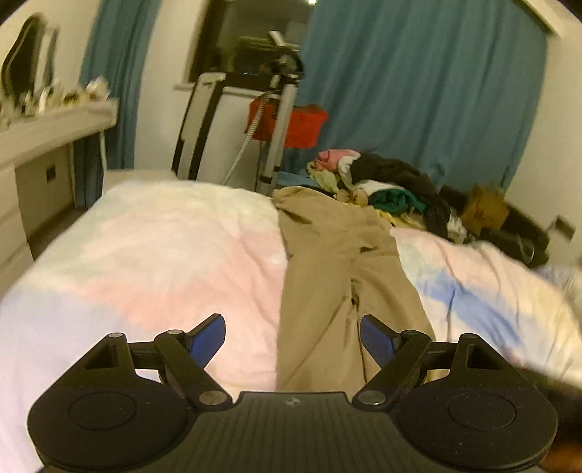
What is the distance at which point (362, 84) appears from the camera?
1287mm

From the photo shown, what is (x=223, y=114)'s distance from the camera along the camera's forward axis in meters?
1.418

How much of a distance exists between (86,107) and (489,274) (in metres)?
1.799

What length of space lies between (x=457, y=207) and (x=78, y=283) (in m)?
2.004

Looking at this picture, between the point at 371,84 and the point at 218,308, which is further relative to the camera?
the point at 371,84

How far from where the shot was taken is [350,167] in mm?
1198

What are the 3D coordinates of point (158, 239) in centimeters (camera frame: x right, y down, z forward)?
(-22.1, -2.6, 40.1)

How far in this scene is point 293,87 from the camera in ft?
2.875

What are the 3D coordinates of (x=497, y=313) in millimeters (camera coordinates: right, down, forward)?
(469, 134, 496)

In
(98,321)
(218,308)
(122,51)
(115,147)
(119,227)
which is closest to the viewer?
(98,321)

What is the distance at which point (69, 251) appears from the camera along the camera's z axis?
0.318m

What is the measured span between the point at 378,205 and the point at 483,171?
111.1 cm

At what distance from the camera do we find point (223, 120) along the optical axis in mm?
1439

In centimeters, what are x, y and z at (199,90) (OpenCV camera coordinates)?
(-45.0, -77.3, 105.0)

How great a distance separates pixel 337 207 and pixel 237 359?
1.262 feet

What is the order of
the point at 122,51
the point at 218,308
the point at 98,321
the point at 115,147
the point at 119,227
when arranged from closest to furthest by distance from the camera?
1. the point at 98,321
2. the point at 218,308
3. the point at 119,227
4. the point at 122,51
5. the point at 115,147

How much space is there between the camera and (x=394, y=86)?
128.1 centimetres

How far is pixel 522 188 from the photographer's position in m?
1.472

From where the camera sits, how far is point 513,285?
59.4 cm

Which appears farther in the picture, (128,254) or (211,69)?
(211,69)

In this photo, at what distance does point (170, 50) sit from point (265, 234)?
1555 millimetres

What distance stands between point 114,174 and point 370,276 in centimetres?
126.9
